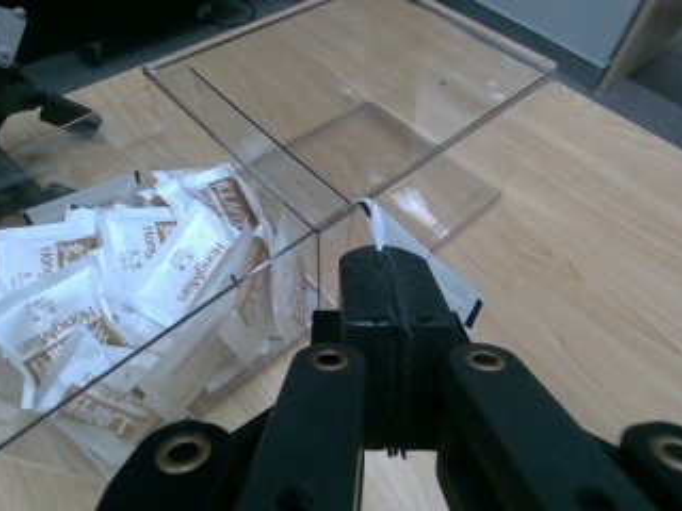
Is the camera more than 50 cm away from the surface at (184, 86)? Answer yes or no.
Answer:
No
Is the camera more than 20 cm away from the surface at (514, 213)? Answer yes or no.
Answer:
Yes
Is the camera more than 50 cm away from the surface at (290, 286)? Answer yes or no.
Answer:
No
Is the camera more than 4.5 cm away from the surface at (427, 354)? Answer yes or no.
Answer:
Yes
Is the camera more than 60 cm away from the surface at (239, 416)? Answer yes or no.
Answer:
No
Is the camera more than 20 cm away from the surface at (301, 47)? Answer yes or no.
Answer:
Yes
